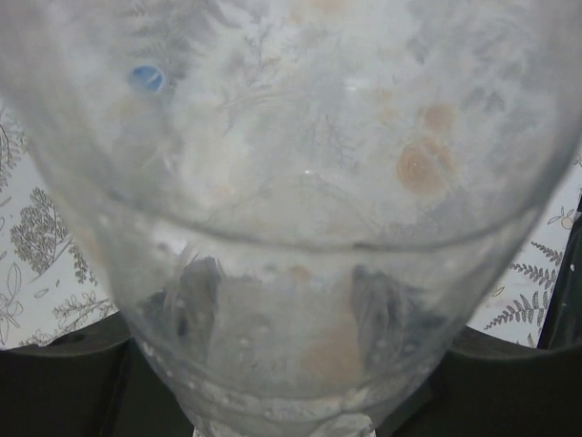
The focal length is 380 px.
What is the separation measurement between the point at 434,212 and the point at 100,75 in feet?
0.842

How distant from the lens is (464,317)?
0.768 feet

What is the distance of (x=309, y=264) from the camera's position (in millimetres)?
225

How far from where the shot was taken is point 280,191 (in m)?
0.251

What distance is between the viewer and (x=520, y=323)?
0.778ft

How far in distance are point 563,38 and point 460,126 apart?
0.397 feet

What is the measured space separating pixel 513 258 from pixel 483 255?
0.025 meters

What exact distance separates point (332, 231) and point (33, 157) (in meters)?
0.212

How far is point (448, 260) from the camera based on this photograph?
0.771 feet

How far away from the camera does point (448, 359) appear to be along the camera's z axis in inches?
2.58

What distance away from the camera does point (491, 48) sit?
29.4 cm

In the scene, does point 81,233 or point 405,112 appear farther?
point 405,112

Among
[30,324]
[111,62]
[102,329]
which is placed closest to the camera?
[102,329]

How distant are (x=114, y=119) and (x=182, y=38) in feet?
0.274

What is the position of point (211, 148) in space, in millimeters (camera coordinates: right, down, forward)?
(-55, -49, 260)

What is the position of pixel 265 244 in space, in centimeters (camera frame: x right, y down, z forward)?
(-1.6, 1.7, 23.6)

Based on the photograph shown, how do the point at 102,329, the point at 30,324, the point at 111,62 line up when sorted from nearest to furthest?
the point at 102,329, the point at 30,324, the point at 111,62

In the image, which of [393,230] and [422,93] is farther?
[422,93]

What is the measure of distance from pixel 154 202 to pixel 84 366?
0.657 ft

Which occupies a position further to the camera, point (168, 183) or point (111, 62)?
point (111, 62)

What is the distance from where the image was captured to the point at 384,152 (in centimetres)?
26.7

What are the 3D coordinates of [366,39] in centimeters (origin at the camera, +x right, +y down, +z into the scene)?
(5.9, -13.9, 29.2)

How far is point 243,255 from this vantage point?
235mm
